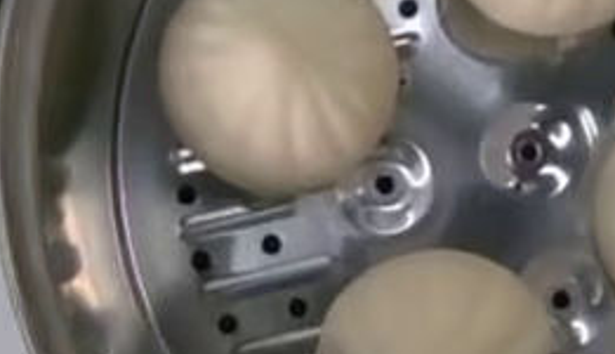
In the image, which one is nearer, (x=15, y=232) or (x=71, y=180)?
(x=15, y=232)

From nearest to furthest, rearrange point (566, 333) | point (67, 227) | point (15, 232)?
1. point (15, 232)
2. point (67, 227)
3. point (566, 333)

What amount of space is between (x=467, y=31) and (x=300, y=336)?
4.73 inches

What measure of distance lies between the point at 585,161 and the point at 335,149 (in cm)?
8.9

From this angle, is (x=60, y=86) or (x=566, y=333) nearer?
(x=60, y=86)

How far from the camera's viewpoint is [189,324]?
27.0 centimetres

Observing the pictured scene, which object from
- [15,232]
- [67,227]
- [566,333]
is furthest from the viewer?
[566,333]

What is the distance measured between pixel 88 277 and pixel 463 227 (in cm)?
12.0

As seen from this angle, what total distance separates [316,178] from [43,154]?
0.08 metres

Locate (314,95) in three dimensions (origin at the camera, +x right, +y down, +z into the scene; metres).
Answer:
(0.003, -0.023, 0.230)

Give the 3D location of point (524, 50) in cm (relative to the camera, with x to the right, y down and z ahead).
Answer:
(7.6, -4.4, 26.6)

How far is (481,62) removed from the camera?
26.7 centimetres

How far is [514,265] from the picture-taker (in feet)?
0.84

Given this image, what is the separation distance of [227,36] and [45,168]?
6.1cm

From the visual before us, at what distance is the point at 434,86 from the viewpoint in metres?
0.27

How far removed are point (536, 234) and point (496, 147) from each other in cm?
3.3

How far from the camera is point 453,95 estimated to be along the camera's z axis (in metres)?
0.27

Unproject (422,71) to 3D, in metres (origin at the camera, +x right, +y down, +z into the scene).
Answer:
(0.041, -0.036, 0.270)

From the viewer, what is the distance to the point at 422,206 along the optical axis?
0.27 m

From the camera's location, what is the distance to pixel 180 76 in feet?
0.78

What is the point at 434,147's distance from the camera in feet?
0.88

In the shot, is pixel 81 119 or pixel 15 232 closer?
pixel 15 232

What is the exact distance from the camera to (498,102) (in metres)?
0.27
